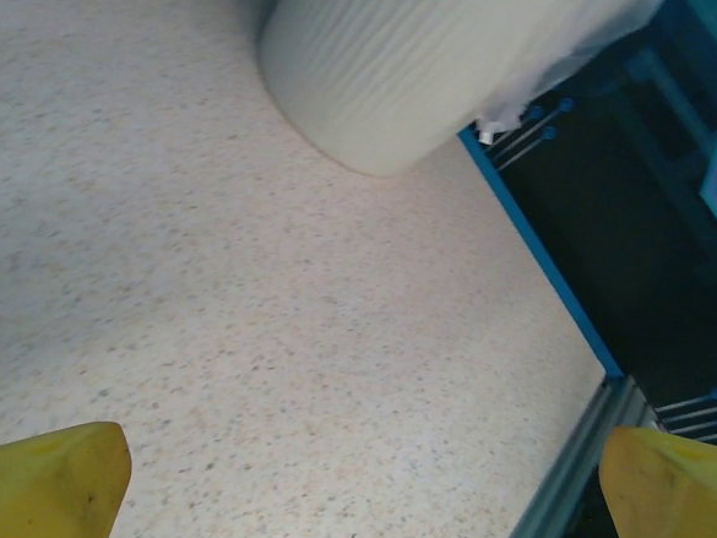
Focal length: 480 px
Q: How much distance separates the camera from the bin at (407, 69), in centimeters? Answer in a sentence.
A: Measured from the camera, the bin at (407, 69) is 39.8 cm away.
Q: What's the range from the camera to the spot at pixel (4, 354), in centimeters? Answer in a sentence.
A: The spot at pixel (4, 354) is at a depth of 24.3 cm.
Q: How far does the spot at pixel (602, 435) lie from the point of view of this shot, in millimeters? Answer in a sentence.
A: Along the camera's viewing axis, the spot at pixel (602, 435) is 568 mm out.
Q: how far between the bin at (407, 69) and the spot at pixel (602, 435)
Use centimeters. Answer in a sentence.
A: Between the bin at (407, 69) and the spot at pixel (602, 435), the distance is 47.7 cm.
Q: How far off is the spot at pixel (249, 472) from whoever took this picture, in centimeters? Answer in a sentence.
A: The spot at pixel (249, 472) sits 29.2 cm from the camera.
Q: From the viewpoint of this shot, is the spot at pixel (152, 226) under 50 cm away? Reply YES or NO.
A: YES.
